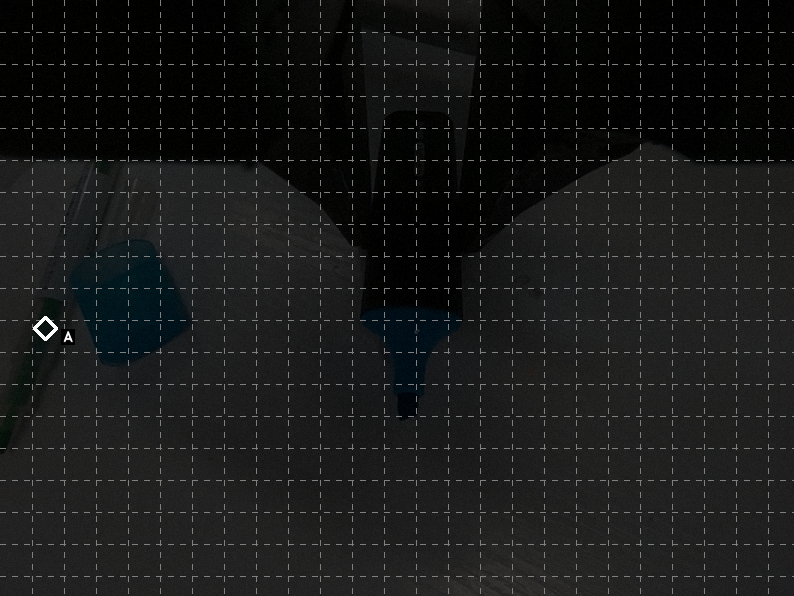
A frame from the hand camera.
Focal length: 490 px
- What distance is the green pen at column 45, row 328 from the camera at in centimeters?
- Around 14.9 cm.
